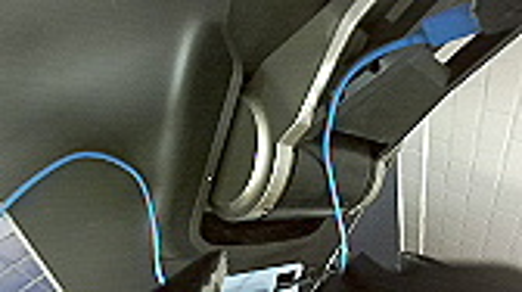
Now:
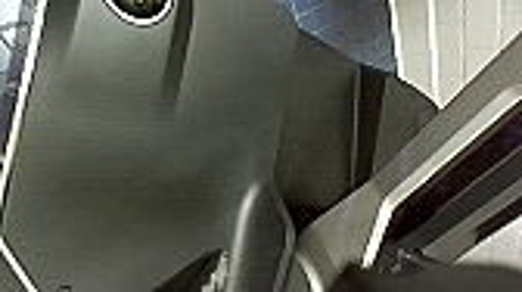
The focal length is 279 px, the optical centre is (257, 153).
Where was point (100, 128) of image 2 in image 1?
out of view
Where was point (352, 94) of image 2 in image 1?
out of view
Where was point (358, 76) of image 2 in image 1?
out of view
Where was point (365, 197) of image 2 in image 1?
[323, 20]
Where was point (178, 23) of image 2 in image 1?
out of view
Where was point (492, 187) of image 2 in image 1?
out of view
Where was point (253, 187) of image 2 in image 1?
[199, 25]
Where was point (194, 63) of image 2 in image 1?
out of view
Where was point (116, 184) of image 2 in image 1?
out of view
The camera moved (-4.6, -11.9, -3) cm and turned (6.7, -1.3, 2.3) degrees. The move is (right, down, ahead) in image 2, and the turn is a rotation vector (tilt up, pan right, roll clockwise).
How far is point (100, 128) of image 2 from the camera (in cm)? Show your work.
In image 1: out of view, so can't triangulate
Depth by eye ≈ 21.0 cm
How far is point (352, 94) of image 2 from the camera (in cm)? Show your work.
In image 1: out of view, so can't triangulate
Depth by eye ≈ 46.1 cm
